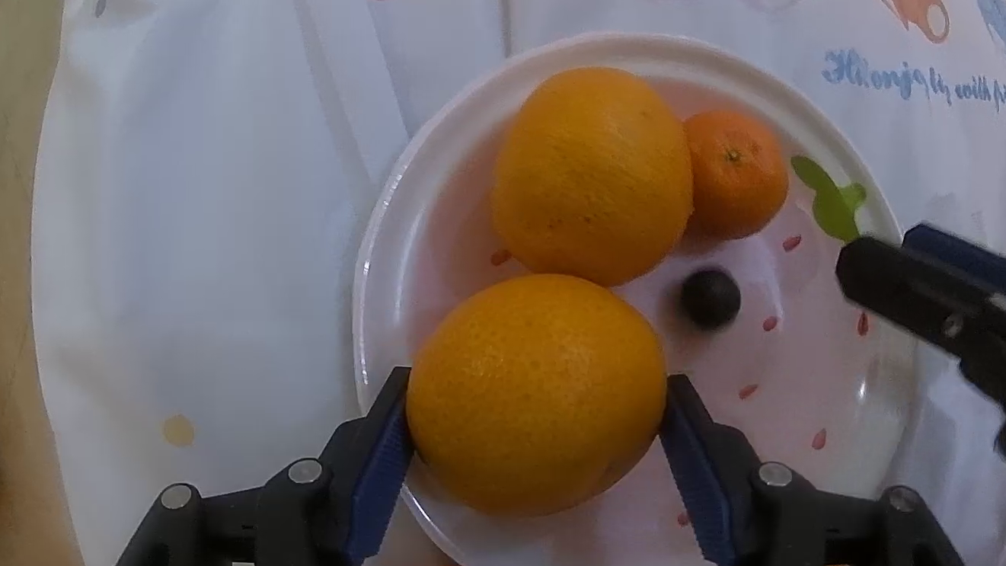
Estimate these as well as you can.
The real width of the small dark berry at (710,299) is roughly 2.1 centimeters.
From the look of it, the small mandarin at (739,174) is 13.6 centimeters from the camera.
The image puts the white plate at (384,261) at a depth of 12.6 centimeters.
